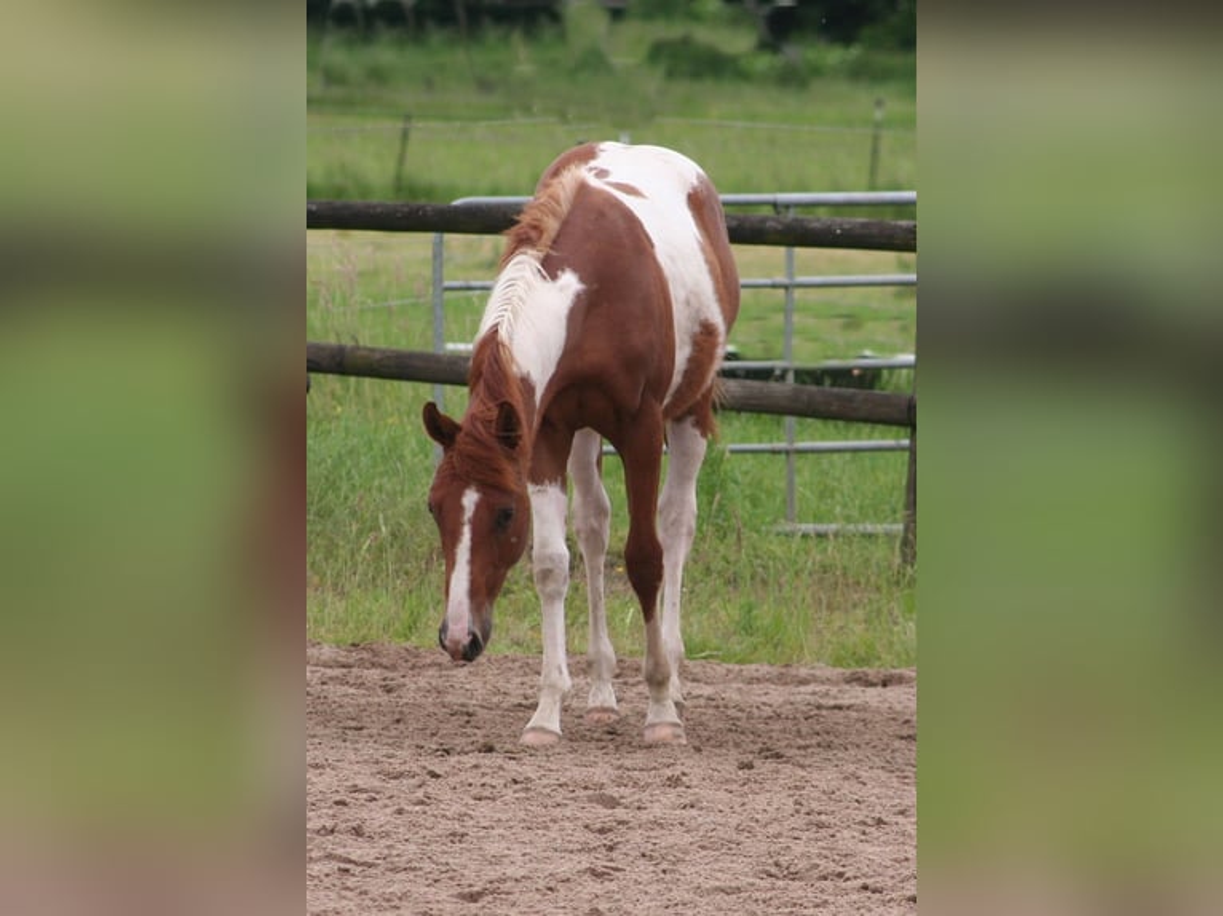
The paint horse at pixel (581,383) sits 471 centimeters from the camera.
